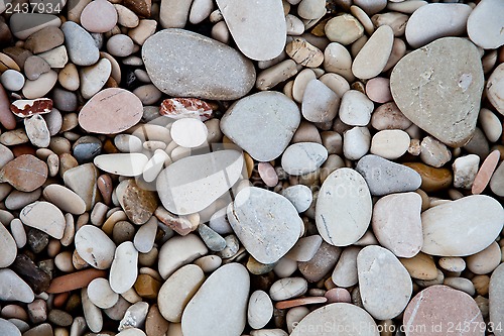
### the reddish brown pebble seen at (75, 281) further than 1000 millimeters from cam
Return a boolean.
false

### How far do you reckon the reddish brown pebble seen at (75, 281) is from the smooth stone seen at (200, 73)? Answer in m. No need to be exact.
0.17 meters

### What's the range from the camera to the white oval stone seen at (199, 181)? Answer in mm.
563 millimeters

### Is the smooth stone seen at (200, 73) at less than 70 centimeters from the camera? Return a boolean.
true

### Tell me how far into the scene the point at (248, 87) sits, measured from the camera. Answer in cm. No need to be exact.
58 centimeters

